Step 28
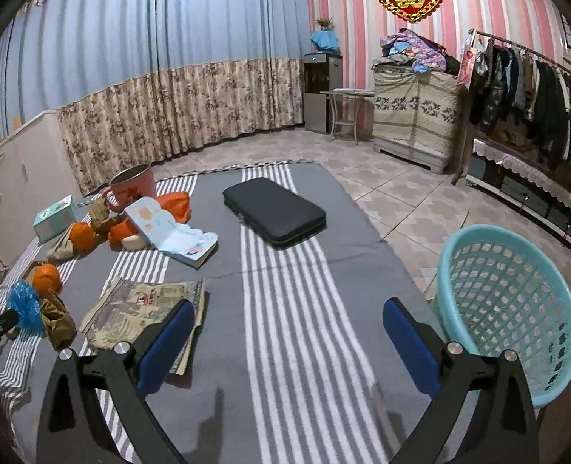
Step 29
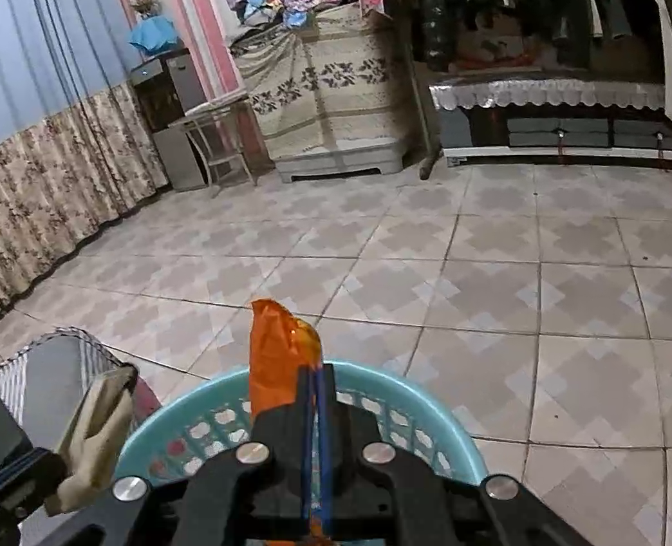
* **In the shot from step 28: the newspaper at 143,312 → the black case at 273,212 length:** 0.2m
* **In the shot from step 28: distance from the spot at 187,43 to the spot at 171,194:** 2.4m
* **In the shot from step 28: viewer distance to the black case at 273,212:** 0.3m
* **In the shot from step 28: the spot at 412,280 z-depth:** 0.2m
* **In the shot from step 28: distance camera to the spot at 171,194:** 0.3m
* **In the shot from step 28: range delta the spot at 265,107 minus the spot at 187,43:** 1.0m
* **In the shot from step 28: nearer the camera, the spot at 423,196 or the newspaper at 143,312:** The newspaper at 143,312
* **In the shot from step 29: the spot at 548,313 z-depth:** 0.9m
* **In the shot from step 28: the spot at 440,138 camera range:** 1.5m
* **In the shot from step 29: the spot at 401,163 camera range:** 2.0m
